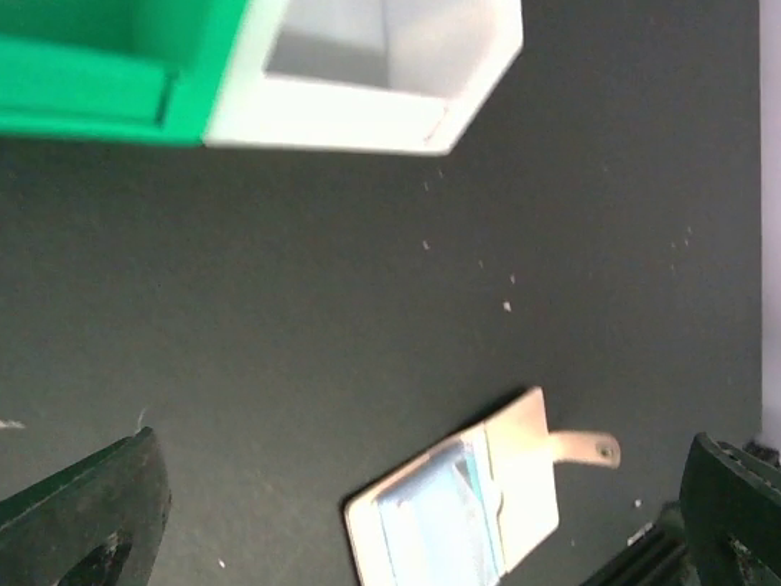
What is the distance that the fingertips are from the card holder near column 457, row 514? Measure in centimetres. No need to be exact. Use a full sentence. The card holder near column 457, row 514 sits 24 cm from the gripper's fingertips.
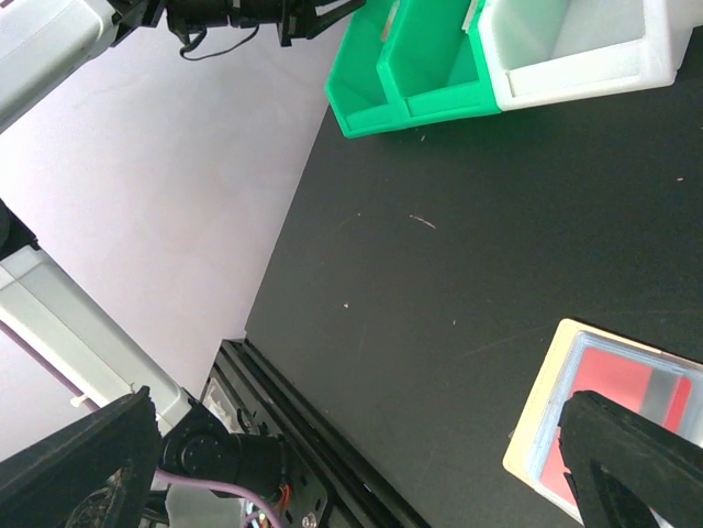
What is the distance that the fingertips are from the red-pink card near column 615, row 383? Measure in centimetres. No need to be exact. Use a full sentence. The red-pink card near column 615, row 383 sits 20 cm from the gripper's fingertips.
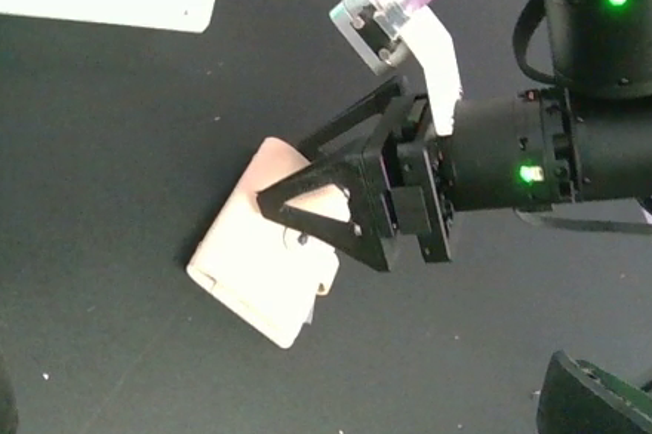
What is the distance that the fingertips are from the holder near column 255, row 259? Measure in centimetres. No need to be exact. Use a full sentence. The holder near column 255, row 259 sits 23 cm from the gripper's fingertips.
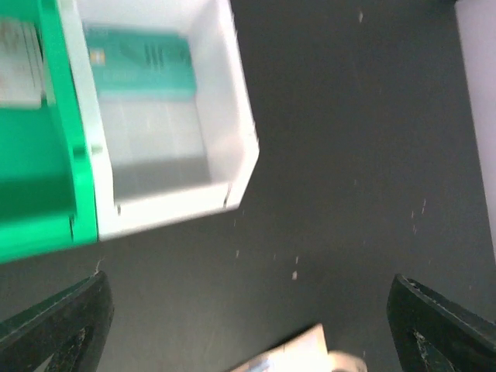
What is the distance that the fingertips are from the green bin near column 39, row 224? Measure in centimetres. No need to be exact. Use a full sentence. The green bin near column 39, row 224 sits 16 cm from the gripper's fingertips.
